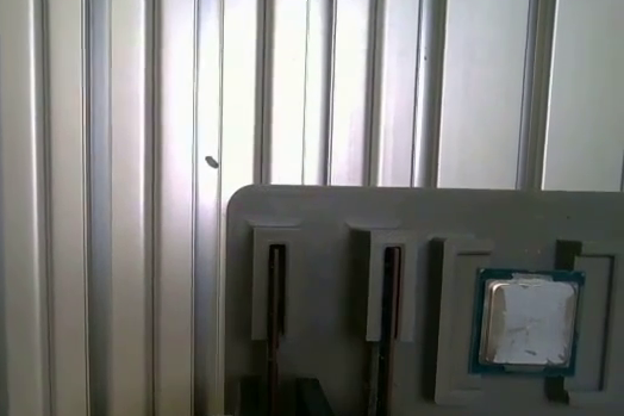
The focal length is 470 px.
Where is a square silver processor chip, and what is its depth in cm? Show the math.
Location: (530, 311)
Edge pixels: (483, 318), (574, 326)
Size in the image = √((574 - 483)² + (326 - 318)²) = 91 px
True size ≈ 3.2 cm
Depth = focal length × true size / size in the image = 470 × 3.2 / 91 = 16.5 cm
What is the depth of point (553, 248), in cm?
16.4
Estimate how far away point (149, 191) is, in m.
0.172
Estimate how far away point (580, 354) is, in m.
0.163
